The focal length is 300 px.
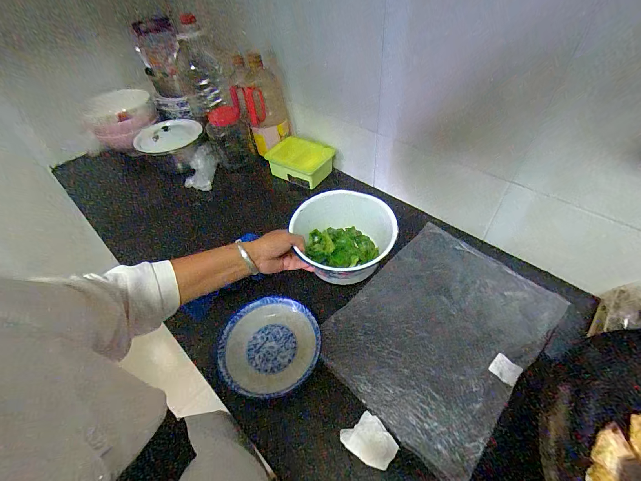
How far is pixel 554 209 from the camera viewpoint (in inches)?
21.51

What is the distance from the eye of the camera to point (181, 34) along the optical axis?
833 mm

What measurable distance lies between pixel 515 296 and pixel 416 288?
182 millimetres

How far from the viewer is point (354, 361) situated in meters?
0.505

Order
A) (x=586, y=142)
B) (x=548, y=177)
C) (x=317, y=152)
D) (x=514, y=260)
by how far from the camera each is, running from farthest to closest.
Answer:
(x=317, y=152) → (x=514, y=260) → (x=548, y=177) → (x=586, y=142)

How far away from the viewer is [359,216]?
60.8 cm

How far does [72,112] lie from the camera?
2.891 feet

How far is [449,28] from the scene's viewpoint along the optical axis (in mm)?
521

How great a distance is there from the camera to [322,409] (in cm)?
45.9

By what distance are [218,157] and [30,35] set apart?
452 millimetres

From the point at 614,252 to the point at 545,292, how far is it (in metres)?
0.123

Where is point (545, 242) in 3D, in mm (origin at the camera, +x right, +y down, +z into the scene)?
(436, 3, 587)

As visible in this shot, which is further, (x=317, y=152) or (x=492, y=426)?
(x=317, y=152)

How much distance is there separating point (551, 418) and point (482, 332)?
0.148 meters

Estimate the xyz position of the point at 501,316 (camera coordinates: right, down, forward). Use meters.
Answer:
(0.330, 0.137, 0.549)

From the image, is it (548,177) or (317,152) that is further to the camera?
(317,152)

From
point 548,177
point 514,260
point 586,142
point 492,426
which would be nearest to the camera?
point 492,426

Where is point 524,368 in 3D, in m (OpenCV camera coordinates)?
(0.326, 0.204, 0.483)

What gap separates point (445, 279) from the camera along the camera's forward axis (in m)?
0.606

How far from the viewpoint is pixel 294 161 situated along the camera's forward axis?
33.48 inches

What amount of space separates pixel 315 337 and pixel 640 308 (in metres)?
0.532

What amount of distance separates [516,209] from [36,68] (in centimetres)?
115.9

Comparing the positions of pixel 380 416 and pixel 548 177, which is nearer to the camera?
pixel 380 416
